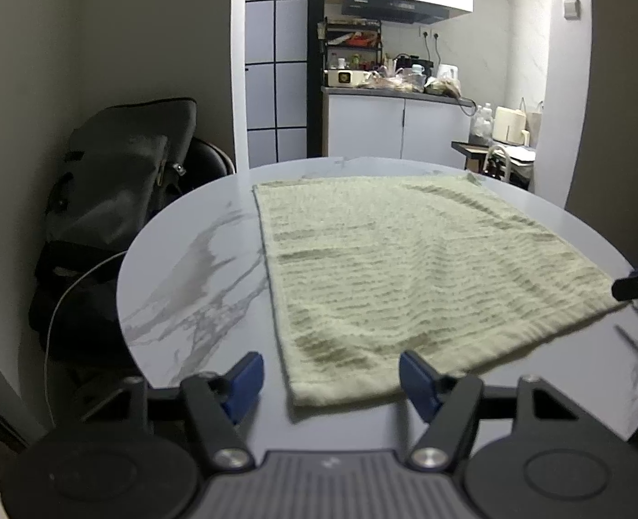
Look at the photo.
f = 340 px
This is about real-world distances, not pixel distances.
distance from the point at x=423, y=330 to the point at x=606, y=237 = 148.7 centimeters
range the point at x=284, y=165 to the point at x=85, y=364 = 54.3 centimeters
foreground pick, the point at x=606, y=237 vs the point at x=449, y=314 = The point at x=449, y=314
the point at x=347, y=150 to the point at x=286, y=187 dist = 176.8 centimeters
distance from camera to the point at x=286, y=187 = 43.4 centimeters
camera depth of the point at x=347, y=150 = 208.0 centimeters
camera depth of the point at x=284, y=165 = 53.6 centimeters
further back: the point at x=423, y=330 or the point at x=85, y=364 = The point at x=85, y=364
